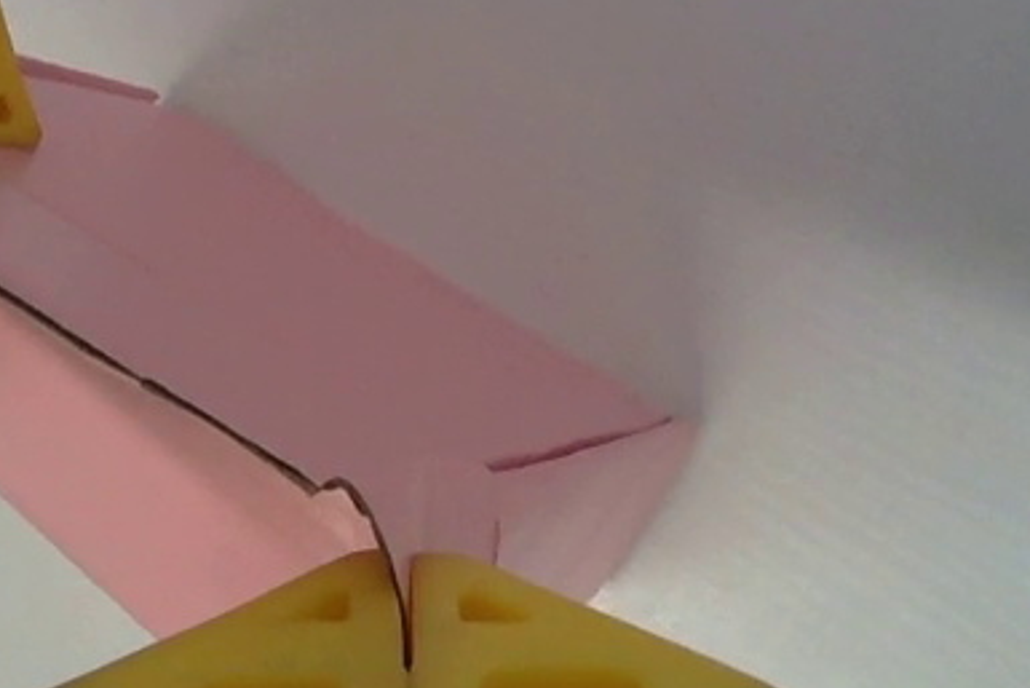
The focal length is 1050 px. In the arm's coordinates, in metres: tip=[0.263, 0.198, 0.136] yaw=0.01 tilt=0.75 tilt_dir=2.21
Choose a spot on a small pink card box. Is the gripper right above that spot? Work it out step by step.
Small pink card box: at (210, 295)
Spot straight below the gripper: (715, 455)
Gap right in the image ~ -0.051 m
Gap up in the image ~ 0.029 m
Image right, in the arm's axes = (cos(yaw), sin(yaw)) = (cos(0.01), sin(0.01)) = (1.000, 0.010)
Image up, in the arm's axes = (-sin(yaw), cos(yaw)) = (-0.010, 1.000)
Move = gap right * image right + gap up * image up = -0.051 * (1.000, 0.010) + 0.029 * (-0.010, 1.000) = (-0.051, 0.028) m
Goal = tip + move = (0.263, 0.198) + (-0.051, 0.028) = (0.212, 0.226) m
Length of the move = sqrt((-0.051)**2 + 0.028**2) = 0.058 m
Lined up (within 0.02 m)? 0.058 >= 0.02, so no
